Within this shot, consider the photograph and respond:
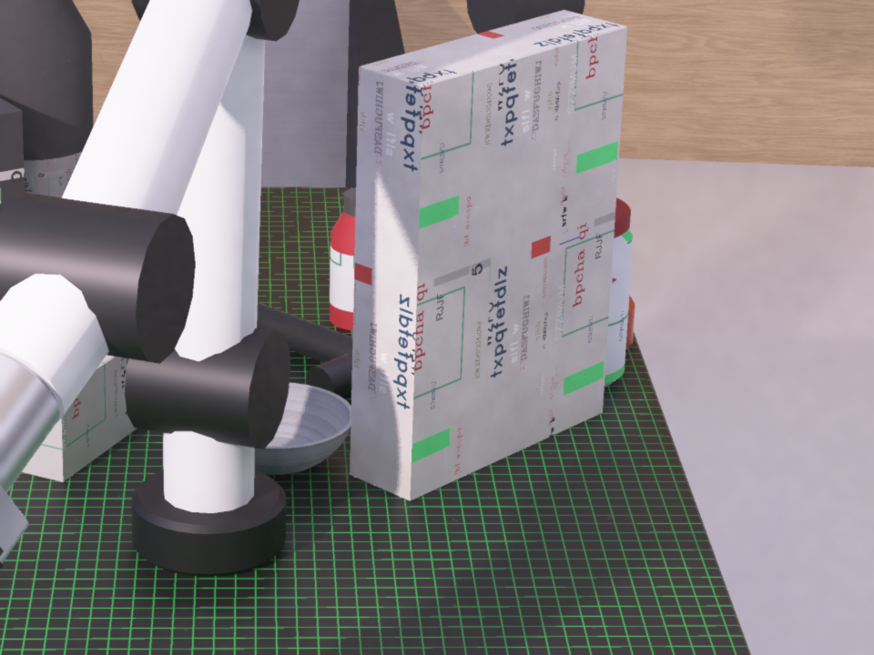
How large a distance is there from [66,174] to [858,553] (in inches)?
60.85

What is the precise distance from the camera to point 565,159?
1640mm

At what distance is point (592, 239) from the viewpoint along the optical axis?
1688 millimetres

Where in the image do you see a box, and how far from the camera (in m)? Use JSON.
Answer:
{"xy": [482, 246], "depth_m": 1.601}

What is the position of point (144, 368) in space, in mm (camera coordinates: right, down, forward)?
(-173, 25, 1487)

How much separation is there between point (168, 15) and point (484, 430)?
17.00 inches

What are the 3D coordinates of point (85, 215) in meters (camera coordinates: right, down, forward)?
(-0.165, -0.053, 1.182)

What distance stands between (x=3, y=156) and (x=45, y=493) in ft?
0.757

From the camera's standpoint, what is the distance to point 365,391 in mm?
1620

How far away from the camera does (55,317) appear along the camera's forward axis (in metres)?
1.158

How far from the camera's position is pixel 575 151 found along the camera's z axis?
1.646m

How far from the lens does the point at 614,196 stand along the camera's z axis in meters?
1.694

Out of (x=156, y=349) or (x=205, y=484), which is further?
(x=205, y=484)

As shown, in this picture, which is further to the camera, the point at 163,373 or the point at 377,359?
the point at 377,359

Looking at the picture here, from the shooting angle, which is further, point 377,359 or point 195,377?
point 377,359

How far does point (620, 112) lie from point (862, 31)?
273.0cm

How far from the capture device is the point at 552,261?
5.450 feet

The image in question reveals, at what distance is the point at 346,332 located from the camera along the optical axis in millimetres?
1877
